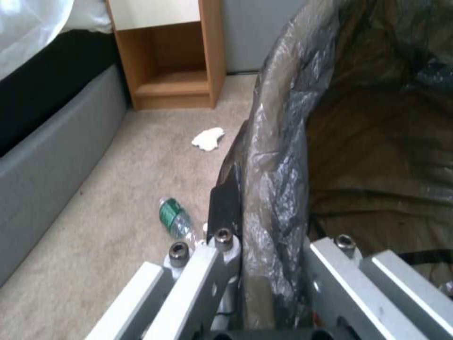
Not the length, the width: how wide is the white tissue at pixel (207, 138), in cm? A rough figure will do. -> 11 centimetres.
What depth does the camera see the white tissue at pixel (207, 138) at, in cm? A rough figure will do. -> 87 centimetres.
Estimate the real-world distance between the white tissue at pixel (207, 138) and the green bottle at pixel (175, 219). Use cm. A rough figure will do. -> 35 centimetres.
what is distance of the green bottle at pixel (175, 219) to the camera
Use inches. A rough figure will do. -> 22 inches.
